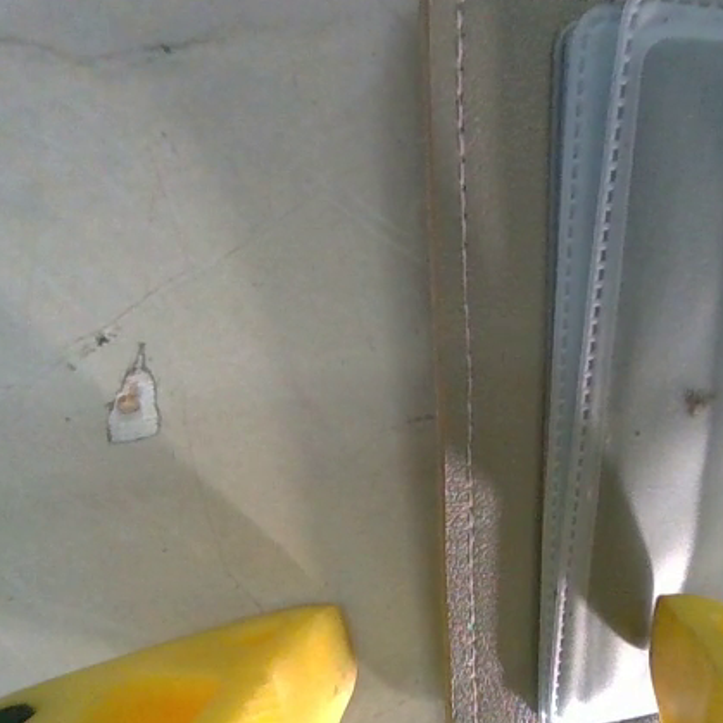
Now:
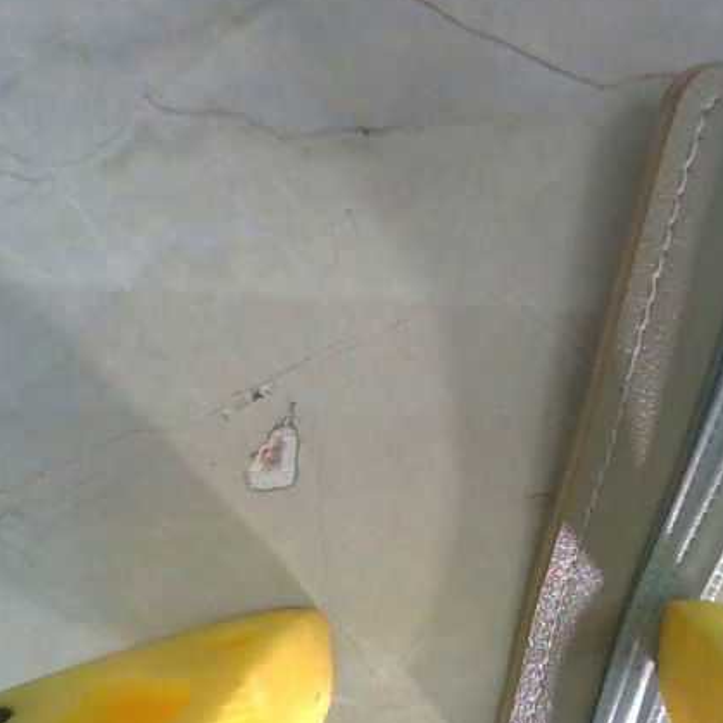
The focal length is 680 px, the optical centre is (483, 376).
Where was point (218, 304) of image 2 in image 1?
[42, 245]
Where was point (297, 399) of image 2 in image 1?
[146, 340]
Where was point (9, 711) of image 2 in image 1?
on the gripper
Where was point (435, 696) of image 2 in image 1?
[353, 651]
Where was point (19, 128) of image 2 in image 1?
out of view
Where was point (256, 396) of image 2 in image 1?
[101, 340]
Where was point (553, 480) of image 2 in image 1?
[432, 401]
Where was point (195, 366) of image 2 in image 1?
[30, 315]
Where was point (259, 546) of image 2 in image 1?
[133, 504]
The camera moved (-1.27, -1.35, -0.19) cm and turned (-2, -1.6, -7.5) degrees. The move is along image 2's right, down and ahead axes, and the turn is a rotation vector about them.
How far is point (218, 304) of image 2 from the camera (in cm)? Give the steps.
Match in image 1: (42, 245)
Lens distortion: small
Corrected for the turn = (42, 245) rotated by (2, 1.6, 7.5) degrees = (87, 168)
Shift in y = 168 - 304 = -136 px
Pixels from centre = 168 - 376 = -208 px
Depth = (focal length × move down - pixels from centre × move ahead) / shift = (680 × (-1.35) - (-208) × (-0.19)) / (-136) = (-918 - 39.52) / (-136) = -957.52 / (-136) = 7.0 cm
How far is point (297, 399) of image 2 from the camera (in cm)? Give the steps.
Match in image 1: (146, 340)
Lens distortion: small
Corrected for the turn = (146, 340) rotated by (2, 1.6, 7.5) degrees = (177, 275)
Shift in y = 275 - 399 = -124 px
Pixels from centre = 275 - 376 = -101 px
Depth = (focal length × move down - pixels from centre × move ahead) / shift = (680 × (-1.35) - (-101) × (-0.19)) / (-124) = (-918 - 19.19) / (-124) = -937.19 / (-124) = 7.6 cm
